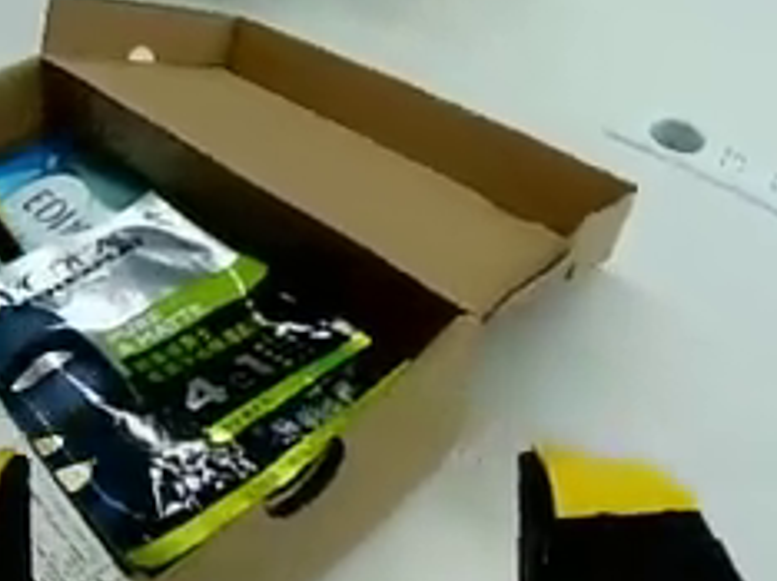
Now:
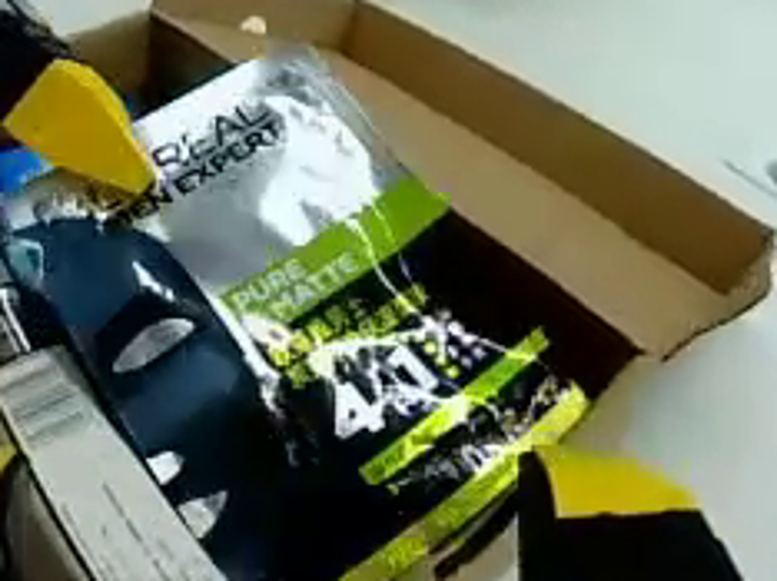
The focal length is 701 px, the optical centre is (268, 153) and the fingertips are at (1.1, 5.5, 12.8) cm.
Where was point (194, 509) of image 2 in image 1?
[71, 472]
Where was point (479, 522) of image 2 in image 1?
[313, 470]
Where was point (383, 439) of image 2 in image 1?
[227, 408]
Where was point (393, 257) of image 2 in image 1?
[256, 284]
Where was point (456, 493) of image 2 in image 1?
[292, 449]
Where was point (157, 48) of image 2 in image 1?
[50, 87]
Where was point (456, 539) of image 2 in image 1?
[294, 484]
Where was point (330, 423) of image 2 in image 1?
[182, 401]
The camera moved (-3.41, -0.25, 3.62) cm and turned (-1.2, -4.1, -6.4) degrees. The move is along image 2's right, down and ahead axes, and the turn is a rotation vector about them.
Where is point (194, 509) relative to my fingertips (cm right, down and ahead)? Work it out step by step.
In image 1: (71, 472)
Lens distortion: too large to triangulate
Depth ≈ 16.1 cm
Right of the camera ≈ -1.9 cm
Down from the camera ≈ 9.1 cm
From the fingertips = (right, down, depth) - fingertips = (-1.9, 9.1, 16.1) - (1.1, 5.5, 12.8) = (-3.0, 3.6, 3.3) cm
If I closed now, would that point be between the fingertips? no
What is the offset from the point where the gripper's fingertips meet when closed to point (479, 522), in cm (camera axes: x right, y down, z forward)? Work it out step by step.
In image 1: (313, 470)
Lens distortion: too large to triangulate
Depth ≈ 14.8 cm
Right of the camera ≈ 5.1 cm
Down from the camera ≈ 9.0 cm
From the fingertips = (right, down, depth) - fingertips = (5.1, 9.0, 14.8) - (1.1, 5.5, 12.8) = (4.0, 3.5, 2.0) cm
If I closed now, would that point be between the fingertips? no
